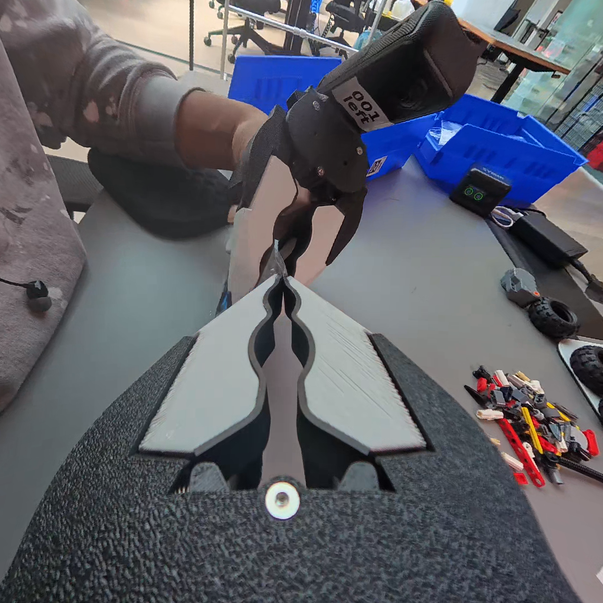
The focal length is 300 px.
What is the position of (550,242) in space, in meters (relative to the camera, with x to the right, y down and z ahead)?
(0.404, -0.096, 0.518)

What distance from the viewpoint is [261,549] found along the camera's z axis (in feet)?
0.146

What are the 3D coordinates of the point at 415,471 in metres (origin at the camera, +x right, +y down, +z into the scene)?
(0.023, 0.034, 0.060)

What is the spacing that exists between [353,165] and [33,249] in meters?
0.245

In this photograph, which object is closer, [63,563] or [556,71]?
[63,563]

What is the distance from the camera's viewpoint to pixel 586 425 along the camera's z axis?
1.051 ft

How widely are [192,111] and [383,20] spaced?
8.702 feet

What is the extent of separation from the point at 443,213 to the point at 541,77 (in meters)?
6.233

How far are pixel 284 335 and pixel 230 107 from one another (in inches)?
8.71

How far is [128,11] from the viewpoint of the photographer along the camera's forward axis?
9.292 feet

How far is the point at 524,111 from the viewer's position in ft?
16.311

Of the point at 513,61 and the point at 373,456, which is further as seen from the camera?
the point at 513,61

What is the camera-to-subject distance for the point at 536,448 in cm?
27.2

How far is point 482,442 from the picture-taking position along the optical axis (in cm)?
6.7

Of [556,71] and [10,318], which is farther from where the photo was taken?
[556,71]

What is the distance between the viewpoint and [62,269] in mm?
227

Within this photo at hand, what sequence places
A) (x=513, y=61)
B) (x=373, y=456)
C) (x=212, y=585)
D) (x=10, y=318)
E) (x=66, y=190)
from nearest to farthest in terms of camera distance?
(x=212, y=585) < (x=373, y=456) < (x=10, y=318) < (x=66, y=190) < (x=513, y=61)

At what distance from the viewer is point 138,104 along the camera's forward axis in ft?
0.946

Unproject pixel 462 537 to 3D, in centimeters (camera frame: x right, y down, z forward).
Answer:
(2.5, 3.7, 4.8)

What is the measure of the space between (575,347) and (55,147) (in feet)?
2.163

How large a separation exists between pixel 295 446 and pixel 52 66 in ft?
1.286

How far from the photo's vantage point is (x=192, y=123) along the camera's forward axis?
292mm

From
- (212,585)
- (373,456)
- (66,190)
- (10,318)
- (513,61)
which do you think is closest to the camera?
(212,585)
